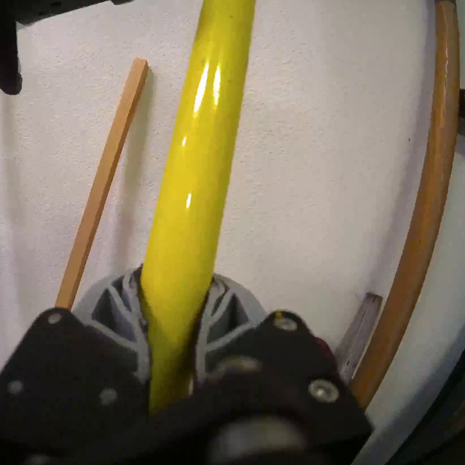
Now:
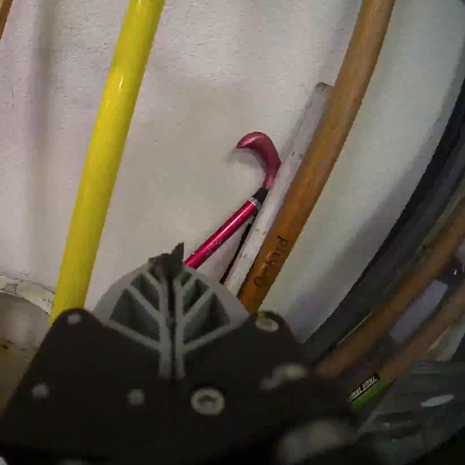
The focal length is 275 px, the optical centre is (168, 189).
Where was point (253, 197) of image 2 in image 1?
hidden
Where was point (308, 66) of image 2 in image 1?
[359, 277]
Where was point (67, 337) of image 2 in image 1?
on the gripper
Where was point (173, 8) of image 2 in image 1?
[234, 232]
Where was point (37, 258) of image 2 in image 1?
hidden
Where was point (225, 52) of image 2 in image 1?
[282, 269]
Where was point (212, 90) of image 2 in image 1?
[271, 300]
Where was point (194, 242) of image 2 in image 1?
hidden
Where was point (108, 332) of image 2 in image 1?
on the gripper
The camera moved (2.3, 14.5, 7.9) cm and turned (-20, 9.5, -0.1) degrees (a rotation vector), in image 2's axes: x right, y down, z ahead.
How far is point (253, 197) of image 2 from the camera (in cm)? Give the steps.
In image 1: hidden, so can't triangulate
Depth by eye ≈ 37.0 cm
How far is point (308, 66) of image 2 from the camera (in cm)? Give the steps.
In image 1: (359, 277)
Lens distortion: too large to triangulate
Depth by eye ≈ 32.9 cm
